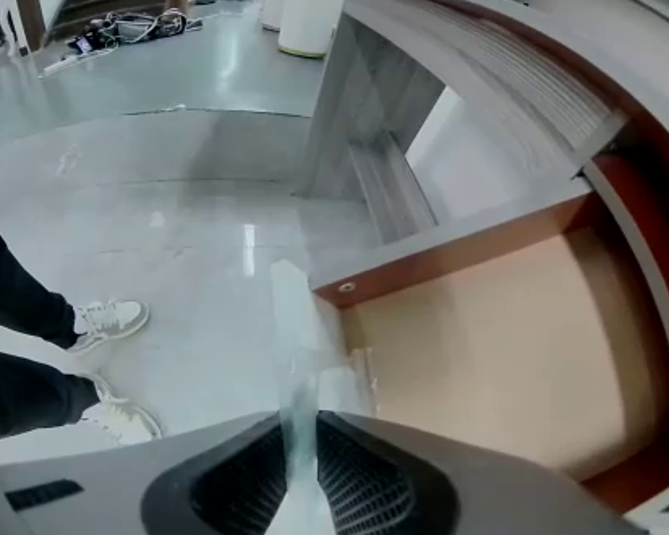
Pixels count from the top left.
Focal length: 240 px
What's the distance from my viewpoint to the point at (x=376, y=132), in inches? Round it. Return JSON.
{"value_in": 29}
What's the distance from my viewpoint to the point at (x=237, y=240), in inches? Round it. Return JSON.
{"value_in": 29}
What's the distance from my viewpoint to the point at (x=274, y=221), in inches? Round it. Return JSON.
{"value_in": 33}
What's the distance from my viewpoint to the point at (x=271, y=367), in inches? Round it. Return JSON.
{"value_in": 23}
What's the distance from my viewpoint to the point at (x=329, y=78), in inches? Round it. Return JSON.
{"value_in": 22}
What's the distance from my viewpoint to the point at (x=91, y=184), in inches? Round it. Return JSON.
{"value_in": 26}
